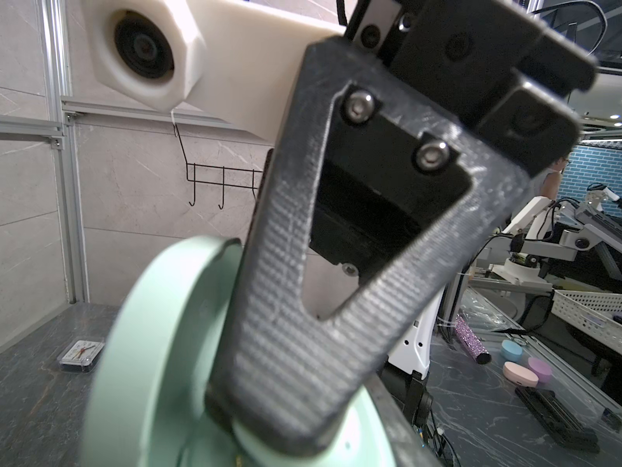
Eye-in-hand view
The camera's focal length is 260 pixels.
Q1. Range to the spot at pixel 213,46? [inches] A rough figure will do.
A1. Approx. 3 in

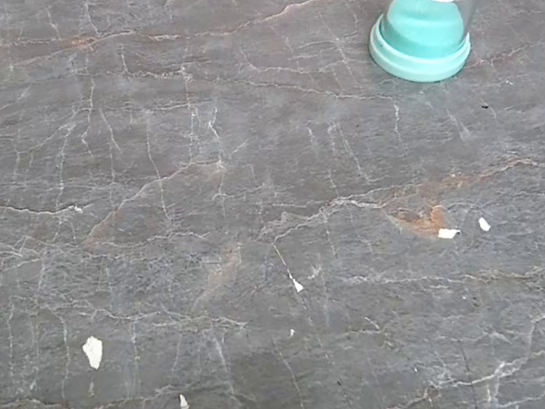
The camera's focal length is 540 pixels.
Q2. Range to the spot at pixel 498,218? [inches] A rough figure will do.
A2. Approx. 8 in

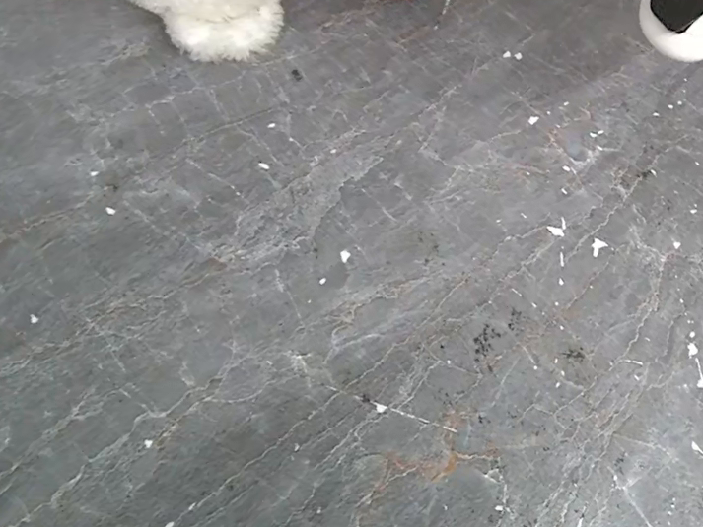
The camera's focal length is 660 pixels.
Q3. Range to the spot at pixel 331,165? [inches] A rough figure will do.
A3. Approx. 15 in

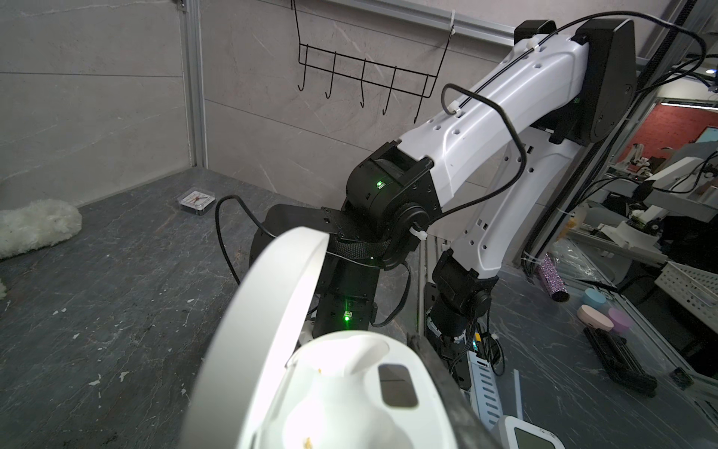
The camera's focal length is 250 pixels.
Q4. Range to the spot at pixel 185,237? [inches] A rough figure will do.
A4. Approx. 20 in

